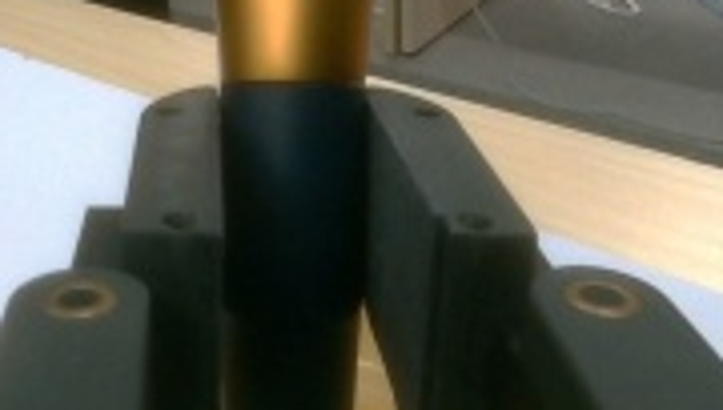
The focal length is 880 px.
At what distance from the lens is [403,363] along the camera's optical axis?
0.085m

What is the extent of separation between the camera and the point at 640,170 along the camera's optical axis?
36.1 centimetres

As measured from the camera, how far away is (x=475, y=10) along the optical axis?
7.149 feet

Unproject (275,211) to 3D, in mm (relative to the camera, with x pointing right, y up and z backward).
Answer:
(-9, -1, -92)

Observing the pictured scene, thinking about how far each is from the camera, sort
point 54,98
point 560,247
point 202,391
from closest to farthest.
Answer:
point 202,391, point 560,247, point 54,98

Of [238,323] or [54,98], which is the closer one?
[238,323]

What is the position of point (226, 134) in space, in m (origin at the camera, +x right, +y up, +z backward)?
(-0.015, 0.008, -0.093)

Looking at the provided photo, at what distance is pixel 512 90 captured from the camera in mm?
1918

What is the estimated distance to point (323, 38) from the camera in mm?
91

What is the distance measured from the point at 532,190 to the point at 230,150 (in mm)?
263

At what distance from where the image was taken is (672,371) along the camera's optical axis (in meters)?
0.067

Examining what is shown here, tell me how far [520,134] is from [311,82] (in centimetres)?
29.6

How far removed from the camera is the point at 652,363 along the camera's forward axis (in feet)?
0.223

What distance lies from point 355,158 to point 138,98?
0.994ft

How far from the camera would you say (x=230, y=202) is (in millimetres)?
94

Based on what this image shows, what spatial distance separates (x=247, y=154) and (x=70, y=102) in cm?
31.4

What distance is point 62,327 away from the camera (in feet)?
0.208

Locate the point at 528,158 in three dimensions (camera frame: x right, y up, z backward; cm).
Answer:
(6.4, 1.9, -36.3)

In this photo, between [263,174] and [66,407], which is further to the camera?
[263,174]

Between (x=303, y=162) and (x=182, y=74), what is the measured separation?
36.5 cm

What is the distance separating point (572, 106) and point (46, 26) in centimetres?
150.1

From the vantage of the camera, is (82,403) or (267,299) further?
(267,299)

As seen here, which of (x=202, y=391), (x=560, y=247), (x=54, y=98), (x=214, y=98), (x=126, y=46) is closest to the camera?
(x=202, y=391)
